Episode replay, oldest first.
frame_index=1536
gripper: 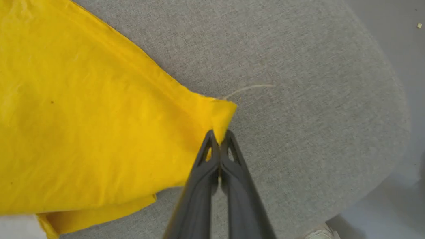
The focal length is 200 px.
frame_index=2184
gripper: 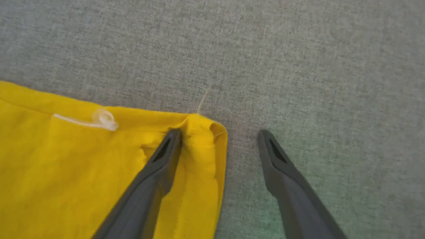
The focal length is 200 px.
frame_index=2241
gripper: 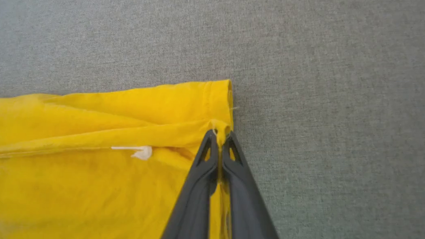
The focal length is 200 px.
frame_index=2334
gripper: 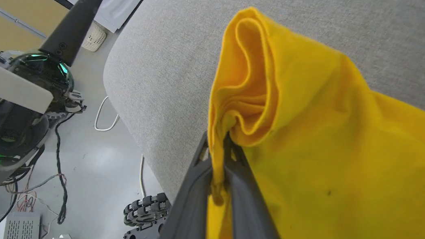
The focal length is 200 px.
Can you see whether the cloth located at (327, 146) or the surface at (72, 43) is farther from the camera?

The surface at (72, 43)

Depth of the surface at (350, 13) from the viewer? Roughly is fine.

About 16 centimetres

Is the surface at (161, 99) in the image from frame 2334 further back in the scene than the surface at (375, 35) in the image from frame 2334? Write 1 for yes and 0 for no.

1

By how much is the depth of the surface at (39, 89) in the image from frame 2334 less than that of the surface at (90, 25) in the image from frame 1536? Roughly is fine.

3 centimetres

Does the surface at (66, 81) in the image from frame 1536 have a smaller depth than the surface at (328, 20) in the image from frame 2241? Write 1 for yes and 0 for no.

0

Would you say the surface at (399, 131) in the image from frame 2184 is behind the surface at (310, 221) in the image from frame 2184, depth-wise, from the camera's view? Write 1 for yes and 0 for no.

1

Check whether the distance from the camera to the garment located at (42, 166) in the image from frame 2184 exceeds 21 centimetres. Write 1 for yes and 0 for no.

0

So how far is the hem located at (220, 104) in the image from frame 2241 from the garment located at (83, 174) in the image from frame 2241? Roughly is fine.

About 12 centimetres

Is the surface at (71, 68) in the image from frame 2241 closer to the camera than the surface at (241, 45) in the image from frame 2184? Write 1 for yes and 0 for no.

0

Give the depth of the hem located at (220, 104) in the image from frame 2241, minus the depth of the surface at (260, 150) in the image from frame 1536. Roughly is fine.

-3 centimetres

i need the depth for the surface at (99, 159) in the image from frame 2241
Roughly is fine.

About 16 centimetres

